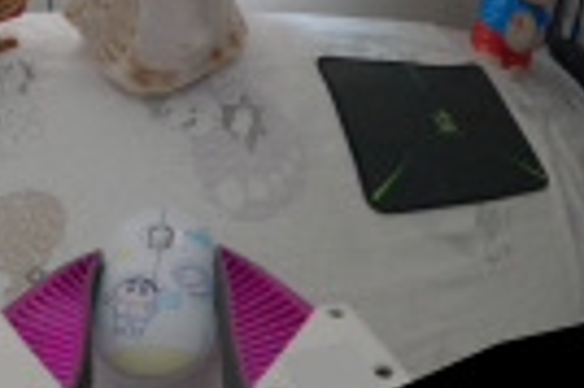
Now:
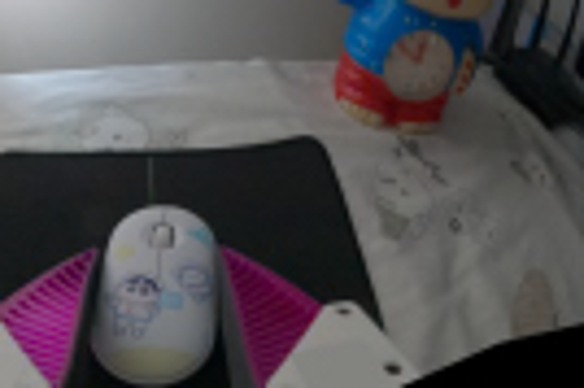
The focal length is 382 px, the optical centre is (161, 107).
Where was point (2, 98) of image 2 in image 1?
[289, 26]
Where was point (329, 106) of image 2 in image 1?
[474, 53]
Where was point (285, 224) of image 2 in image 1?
[481, 101]
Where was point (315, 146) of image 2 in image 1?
[478, 70]
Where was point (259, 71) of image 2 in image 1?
[432, 29]
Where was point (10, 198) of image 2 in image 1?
[348, 80]
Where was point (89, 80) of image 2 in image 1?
[343, 22]
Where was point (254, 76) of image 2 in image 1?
[432, 31]
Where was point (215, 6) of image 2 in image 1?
out of view
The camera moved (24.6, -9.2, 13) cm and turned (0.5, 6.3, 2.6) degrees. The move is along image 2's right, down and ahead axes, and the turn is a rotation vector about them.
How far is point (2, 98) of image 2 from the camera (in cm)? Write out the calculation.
In image 1: (289, 26)
Lens distortion: too large to triangulate
Estimated depth ≈ 32.4 cm
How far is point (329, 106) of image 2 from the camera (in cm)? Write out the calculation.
In image 1: (474, 53)
Lens distortion: too large to triangulate
Estimated depth ≈ 31.2 cm
